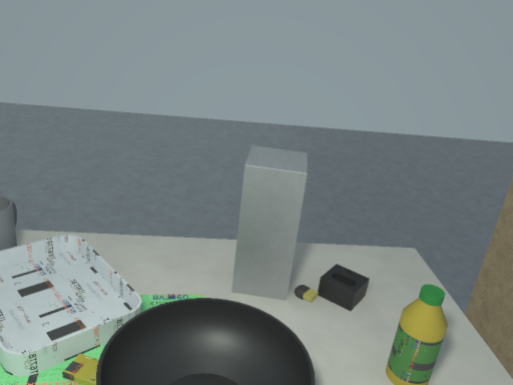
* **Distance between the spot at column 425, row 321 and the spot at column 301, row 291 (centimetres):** 24.3
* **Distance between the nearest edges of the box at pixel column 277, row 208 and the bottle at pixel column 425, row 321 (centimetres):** 19.2
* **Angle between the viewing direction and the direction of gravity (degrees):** 66
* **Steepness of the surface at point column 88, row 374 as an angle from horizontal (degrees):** 1
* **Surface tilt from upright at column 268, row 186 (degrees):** 0
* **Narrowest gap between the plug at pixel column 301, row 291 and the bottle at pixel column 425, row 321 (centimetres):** 16.0
